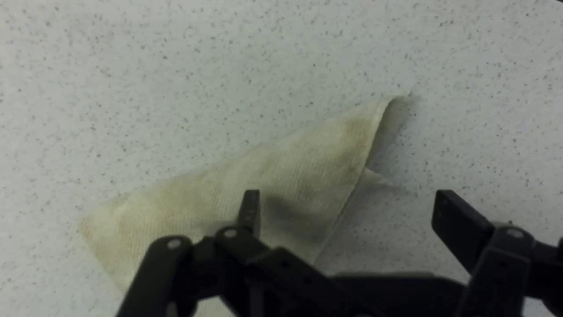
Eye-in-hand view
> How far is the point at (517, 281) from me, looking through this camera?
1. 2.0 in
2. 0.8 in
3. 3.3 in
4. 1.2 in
3. 3.3 in
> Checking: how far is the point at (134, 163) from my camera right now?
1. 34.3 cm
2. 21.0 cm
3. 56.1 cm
2. 21.0 cm
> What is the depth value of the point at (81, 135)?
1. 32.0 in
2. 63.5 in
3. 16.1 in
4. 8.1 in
4. 8.1 in
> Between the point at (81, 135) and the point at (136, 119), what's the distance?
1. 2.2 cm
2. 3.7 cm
2. 3.7 cm
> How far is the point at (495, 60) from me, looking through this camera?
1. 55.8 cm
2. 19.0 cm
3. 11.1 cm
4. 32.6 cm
2. 19.0 cm
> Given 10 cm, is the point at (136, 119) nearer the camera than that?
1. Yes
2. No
2. No
